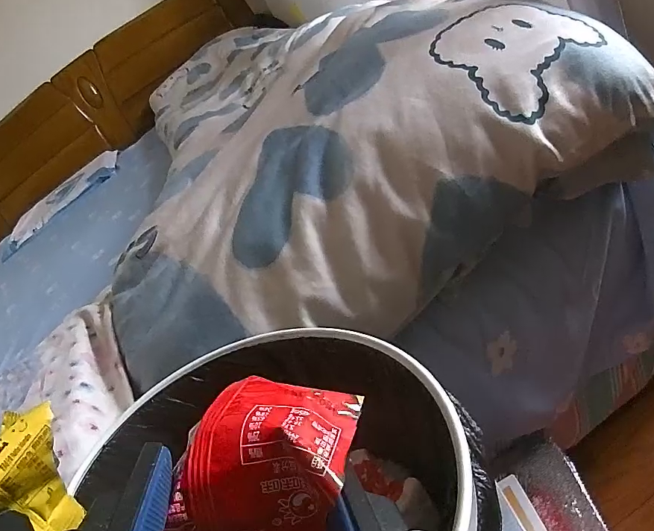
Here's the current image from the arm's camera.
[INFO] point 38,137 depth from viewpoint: 1.939 m
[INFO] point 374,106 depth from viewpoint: 0.363 m
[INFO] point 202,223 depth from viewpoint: 0.401 m
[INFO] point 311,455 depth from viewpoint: 0.103 m
